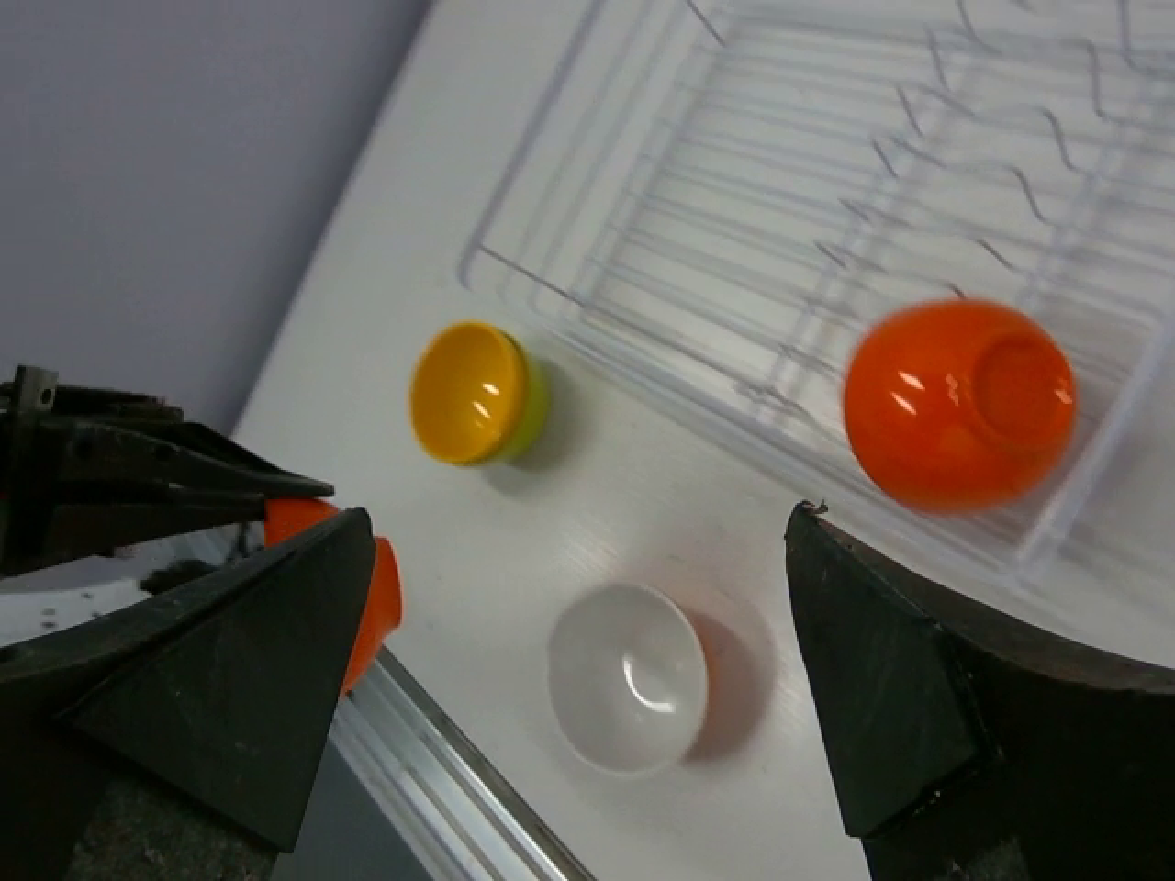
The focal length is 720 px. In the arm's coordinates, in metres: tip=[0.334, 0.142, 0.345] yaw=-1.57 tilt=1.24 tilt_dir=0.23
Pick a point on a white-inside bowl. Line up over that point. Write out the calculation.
White-inside bowl: at (626, 661)
Where the gripper would land: (921, 607)
Error right in the picture: about -0.197 m
Error up in the picture: about -0.030 m
Picture right, in the arm's axes = (cos(yaw), sin(yaw)) = (cos(-1.57), sin(-1.57)) = (0.001, -1.000)
Picture up, in the arm's axes = (-sin(yaw), cos(yaw)) = (1.000, 0.001)
Move = error right * picture right + error up * picture up = -0.197 * (0.001, -1.000) + (-0.030) * (1.000, 0.001) = (-0.030, 0.197) m
Target = tip + move = (0.334, 0.142) + (-0.030, 0.197) = (0.304, 0.339) m
Distance to move = sqrt((-0.030)^2 + 0.197^2) = 0.199 m
Lined up to begin with (within 0.02 m)? 0.199 >= 0.02, so no
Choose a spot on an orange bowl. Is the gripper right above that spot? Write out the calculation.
Orange bowl: at (961, 393)
Where the gripper would land: (921, 607)
Error right in the picture: about 0.050 m
Error up in the picture: about 0.084 m
Picture right, in the arm's axes = (cos(yaw), sin(yaw)) = (cos(-1.57), sin(-1.57)) = (0.001, -1.000)
Picture up, in the arm's axes = (-sin(yaw), cos(yaw)) = (1.000, 0.001)
Move = error right * picture right + error up * picture up = 0.050 * (0.001, -1.000) + 0.084 * (1.000, 0.001) = (0.084, -0.050) m
Target = tip + move = (0.334, 0.142) + (0.084, -0.050) = (0.418, 0.092) m
Distance to move = sqrt(0.084^2 + (-0.050)^2) = 0.098 m
Lined up (within 0.02 m)? 0.098 >= 0.02, so no
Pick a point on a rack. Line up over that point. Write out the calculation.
Rack: at (740, 182)
Where the gripper would land: (921, 607)
Error right in the picture: about -0.086 m
Error up in the picture: about 0.309 m
Picture right, in the arm's axes = (cos(yaw), sin(yaw)) = (cos(-1.57), sin(-1.57)) = (0.001, -1.000)
Picture up, in the arm's axes = (-sin(yaw), cos(yaw)) = (1.000, 0.001)
Move = error right * picture right + error up * picture up = -0.086 * (0.001, -1.000) + 0.309 * (1.000, 0.001) = (0.309, 0.086) m
Target = tip + move = (0.334, 0.142) + (0.309, 0.086) = (0.643, 0.228) m
Distance to move = sqrt(0.309^2 + 0.086^2) = 0.321 m
Lined up to begin with (within 0.02 m)? 0.321 >= 0.02, so no
